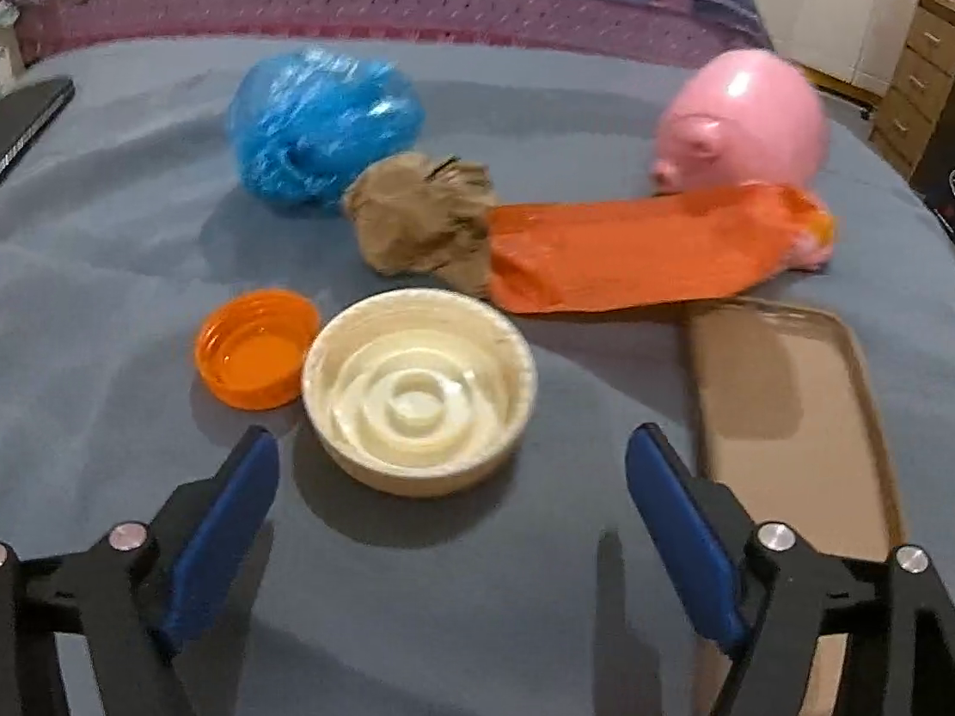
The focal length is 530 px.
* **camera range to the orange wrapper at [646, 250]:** 17.1 centimetres
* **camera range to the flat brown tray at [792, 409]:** 14.5 centimetres
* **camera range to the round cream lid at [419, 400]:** 13.8 centimetres
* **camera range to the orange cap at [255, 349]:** 15.2 centimetres
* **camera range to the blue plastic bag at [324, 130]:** 18.2 centimetres
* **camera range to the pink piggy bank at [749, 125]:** 17.7 centimetres
